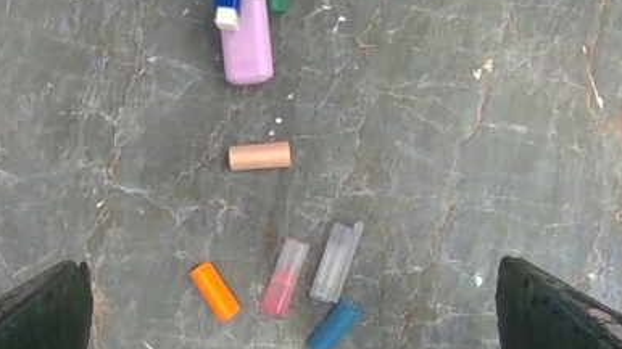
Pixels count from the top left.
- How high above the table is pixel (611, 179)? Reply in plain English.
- Its height is 0 millimeters.
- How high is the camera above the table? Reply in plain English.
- The camera is at 359 millimeters.
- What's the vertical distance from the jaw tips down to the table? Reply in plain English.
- The tips are 211 millimeters up.
